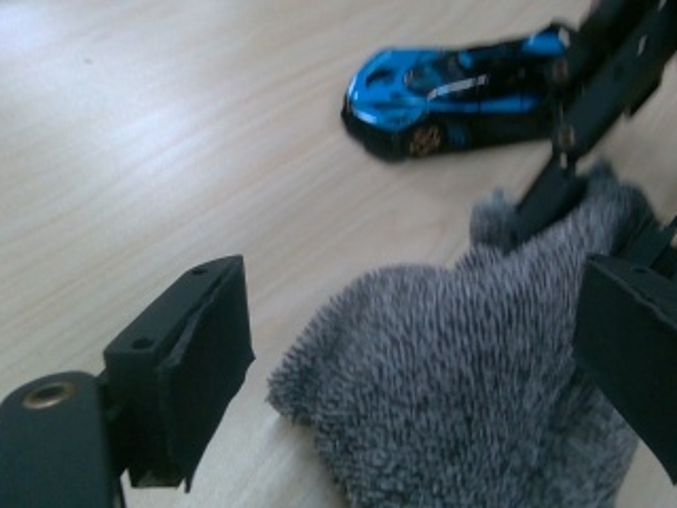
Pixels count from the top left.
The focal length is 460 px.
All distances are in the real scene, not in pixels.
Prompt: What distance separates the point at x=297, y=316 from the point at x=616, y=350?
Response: approx. 12.0 cm

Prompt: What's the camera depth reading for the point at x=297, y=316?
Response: approx. 17.7 cm

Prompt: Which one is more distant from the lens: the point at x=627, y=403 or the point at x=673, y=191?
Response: the point at x=673, y=191

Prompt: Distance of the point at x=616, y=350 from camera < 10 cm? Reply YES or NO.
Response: YES

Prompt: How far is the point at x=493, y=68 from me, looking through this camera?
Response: approx. 23.2 cm

